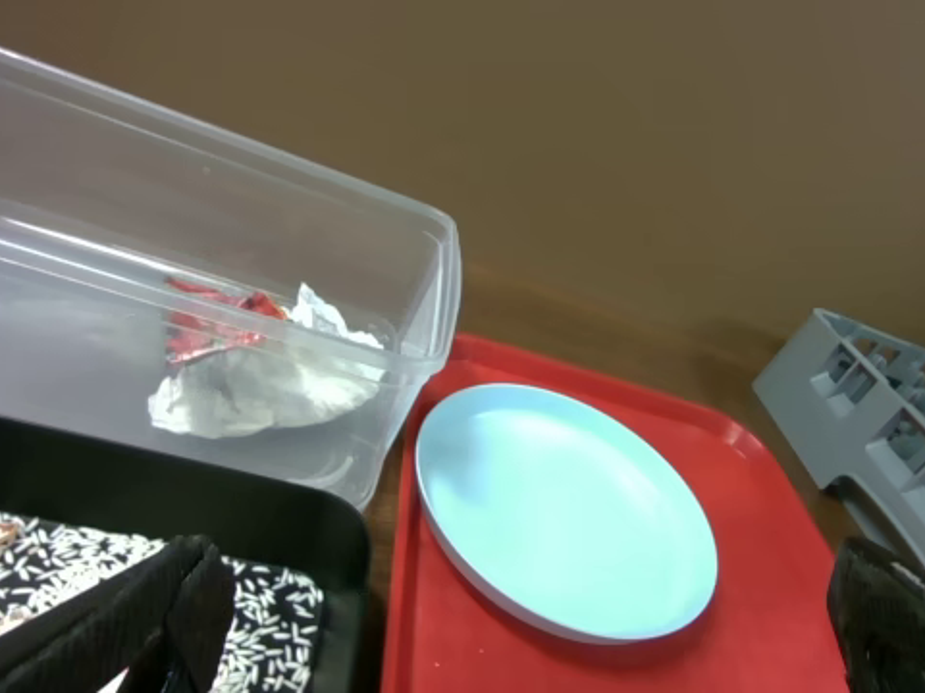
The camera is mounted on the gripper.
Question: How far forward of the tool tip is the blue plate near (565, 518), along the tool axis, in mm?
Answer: 212 millimeters

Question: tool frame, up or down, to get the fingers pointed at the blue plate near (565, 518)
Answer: down

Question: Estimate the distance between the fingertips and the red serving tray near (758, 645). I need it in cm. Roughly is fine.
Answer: 31 centimeters

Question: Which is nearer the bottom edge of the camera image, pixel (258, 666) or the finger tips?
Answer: pixel (258, 666)

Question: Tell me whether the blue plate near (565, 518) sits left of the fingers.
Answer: no

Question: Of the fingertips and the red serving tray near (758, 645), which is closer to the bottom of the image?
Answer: the red serving tray near (758, 645)

